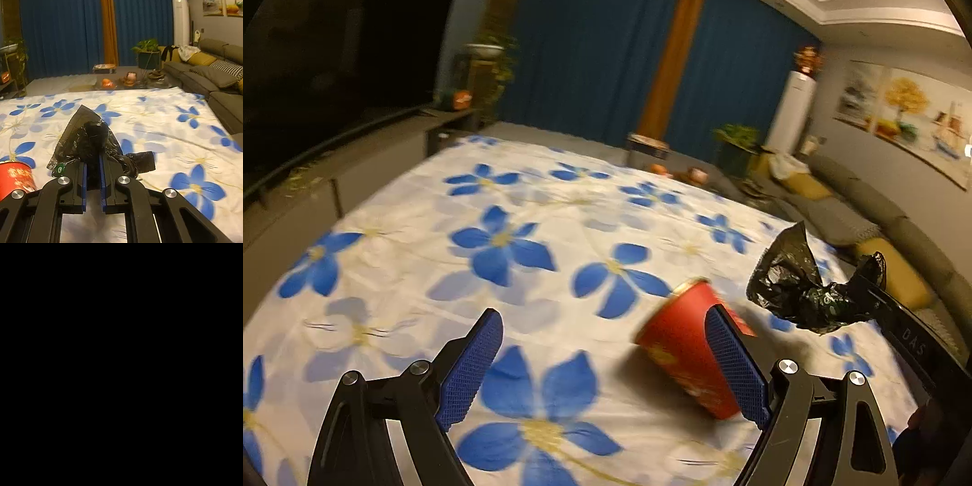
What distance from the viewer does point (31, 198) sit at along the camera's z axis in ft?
0.209

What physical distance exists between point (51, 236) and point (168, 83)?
0.926 m

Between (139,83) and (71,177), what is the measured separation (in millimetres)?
1062

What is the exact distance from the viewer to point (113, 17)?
2.535 m

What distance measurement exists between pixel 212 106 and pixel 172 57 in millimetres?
1462

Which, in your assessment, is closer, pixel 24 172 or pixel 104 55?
pixel 24 172

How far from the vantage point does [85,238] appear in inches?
5.36

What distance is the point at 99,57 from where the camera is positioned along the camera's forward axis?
115.05 inches

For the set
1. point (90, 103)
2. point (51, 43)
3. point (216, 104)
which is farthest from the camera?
point (51, 43)

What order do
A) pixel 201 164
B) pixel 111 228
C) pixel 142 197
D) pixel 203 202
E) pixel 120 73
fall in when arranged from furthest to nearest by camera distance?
pixel 120 73 → pixel 201 164 → pixel 203 202 → pixel 111 228 → pixel 142 197

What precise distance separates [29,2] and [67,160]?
11.775 ft

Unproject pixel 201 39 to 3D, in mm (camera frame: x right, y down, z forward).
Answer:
(1670, -1549, 2356)

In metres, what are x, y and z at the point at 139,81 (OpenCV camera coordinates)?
(0.145, -0.305, 1.131)

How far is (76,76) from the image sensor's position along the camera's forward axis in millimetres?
2944

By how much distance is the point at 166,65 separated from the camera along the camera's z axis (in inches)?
91.90

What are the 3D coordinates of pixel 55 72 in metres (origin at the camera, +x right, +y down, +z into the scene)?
(-1.386, -1.068, 2.918)

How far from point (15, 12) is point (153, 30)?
2935 mm

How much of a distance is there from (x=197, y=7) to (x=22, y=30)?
3774mm

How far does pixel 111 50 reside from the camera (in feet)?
9.467

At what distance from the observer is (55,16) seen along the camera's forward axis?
90.57 inches

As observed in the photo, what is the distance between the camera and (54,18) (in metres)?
2.319

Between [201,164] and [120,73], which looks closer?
[201,164]

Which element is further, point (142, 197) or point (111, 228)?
point (111, 228)
